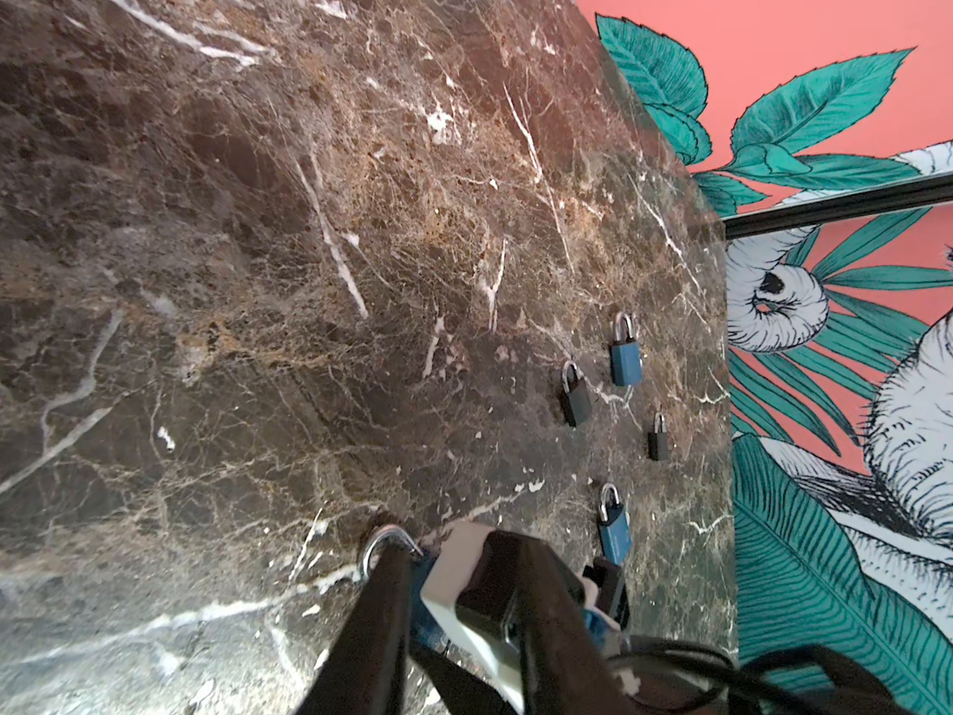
If someone wrongly assumed the blue padlock at 616,539 and the marble were equally far from the camera, would they underestimate or overestimate how big the marble is compared with the blue padlock at 616,539?
Overestimate
If the blue padlock at 616,539 and the marble were packed in a box in reverse order from how the photo shows them, which side would the marble be on, left or right?
Right
If this photo were rotated 90 degrees clockwise, would the blue padlock at 616,539 be above or below the marble?
Below
Which thirds line would the dark padlock at 625,357 have to cross the centre of the frame to reach: left or right?
Left
Sweeping left in the camera image, does the gripper travel toward or away from the dark padlock at 625,357?
Away from
